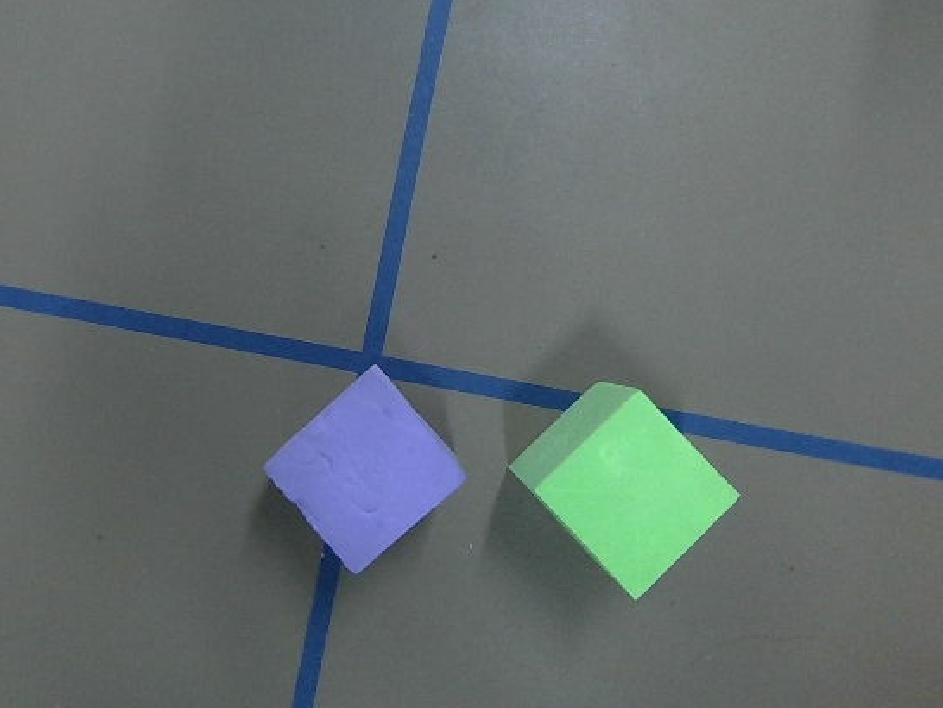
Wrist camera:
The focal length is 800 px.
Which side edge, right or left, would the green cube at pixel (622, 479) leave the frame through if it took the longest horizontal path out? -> left
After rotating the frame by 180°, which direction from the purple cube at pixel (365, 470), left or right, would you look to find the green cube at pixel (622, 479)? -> left
